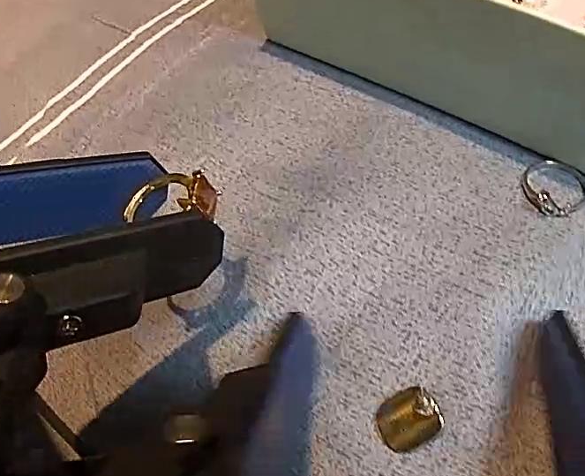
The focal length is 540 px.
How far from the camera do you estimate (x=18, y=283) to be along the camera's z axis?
8.2 cm

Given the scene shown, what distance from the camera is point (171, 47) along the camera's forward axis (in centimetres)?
21.7

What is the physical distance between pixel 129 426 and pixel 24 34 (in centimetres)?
23.2

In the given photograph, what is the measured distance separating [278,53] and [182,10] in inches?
2.99

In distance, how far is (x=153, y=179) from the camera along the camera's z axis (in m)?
0.131

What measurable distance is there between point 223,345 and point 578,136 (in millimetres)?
107

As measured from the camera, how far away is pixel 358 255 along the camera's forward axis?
0.140 m

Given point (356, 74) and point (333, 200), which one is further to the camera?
point (356, 74)

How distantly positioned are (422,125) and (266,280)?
0.066 m

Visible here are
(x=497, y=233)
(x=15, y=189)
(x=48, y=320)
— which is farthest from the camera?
(x=497, y=233)

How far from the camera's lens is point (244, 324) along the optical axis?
13.6 centimetres

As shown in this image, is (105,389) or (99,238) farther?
(105,389)

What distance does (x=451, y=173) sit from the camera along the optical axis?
0.147 m

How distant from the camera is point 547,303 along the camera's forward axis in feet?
0.395

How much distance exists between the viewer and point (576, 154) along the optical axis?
5.24 inches

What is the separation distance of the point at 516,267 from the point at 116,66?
7.18 inches

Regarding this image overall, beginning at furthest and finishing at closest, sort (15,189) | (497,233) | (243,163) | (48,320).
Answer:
(243,163), (497,233), (15,189), (48,320)

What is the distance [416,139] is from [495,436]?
8.8 centimetres

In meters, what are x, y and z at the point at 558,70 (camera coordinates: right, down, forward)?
(0.064, -0.041, 0.116)

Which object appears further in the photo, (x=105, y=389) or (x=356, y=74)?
(x=356, y=74)

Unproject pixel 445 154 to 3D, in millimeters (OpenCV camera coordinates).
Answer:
(44, -24, 151)

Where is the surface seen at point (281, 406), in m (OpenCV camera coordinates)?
(-0.003, 0.031, 0.098)

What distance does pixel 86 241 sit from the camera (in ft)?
0.315
